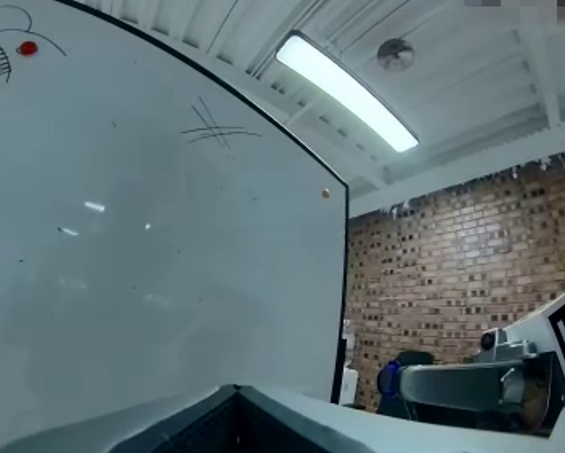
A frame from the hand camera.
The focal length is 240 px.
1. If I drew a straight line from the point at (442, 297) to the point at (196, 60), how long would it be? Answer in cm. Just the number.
259.0
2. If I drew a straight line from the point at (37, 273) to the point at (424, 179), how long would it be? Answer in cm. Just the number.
276.8
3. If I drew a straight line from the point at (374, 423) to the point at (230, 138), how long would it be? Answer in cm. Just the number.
58.3
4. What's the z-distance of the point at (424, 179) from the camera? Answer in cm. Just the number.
231.9
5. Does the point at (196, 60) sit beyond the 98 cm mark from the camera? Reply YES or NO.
YES.
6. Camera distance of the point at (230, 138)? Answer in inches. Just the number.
21.8
